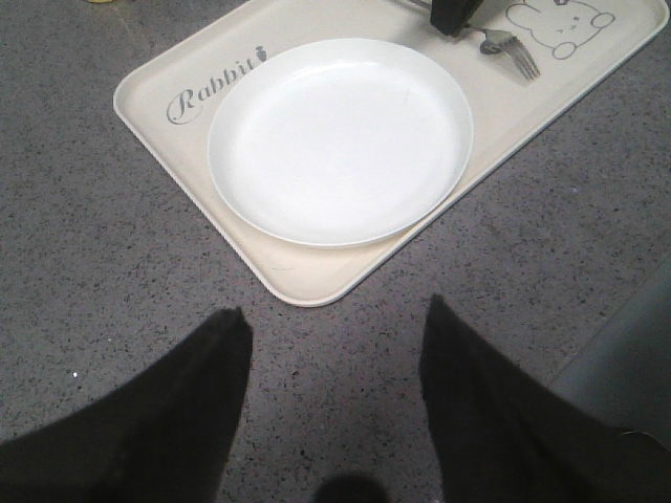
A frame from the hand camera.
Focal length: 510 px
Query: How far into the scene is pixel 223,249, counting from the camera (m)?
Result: Looks like 0.341 metres.
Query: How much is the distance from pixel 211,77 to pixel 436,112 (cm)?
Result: I'd say 18.8 centimetres.
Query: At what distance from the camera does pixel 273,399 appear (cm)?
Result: It's 28.8 centimetres away.
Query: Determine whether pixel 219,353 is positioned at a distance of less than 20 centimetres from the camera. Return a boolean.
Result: true
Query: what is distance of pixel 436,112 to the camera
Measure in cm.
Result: I'd say 37.2 centimetres.
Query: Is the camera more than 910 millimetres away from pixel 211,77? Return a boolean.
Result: false
